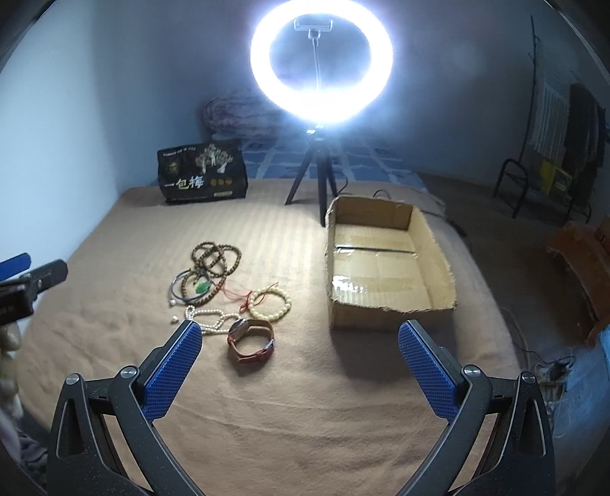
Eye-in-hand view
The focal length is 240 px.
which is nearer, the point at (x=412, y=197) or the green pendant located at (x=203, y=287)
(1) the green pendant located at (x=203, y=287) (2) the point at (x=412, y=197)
1
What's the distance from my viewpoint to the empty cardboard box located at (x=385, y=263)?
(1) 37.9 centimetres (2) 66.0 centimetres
1
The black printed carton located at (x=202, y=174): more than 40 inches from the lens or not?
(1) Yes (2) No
2
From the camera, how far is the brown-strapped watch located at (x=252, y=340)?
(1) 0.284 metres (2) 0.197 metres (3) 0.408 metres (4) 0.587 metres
1
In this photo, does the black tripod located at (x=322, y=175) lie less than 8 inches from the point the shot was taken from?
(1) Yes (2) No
2
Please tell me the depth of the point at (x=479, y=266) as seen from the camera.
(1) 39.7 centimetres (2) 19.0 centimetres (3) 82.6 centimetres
3
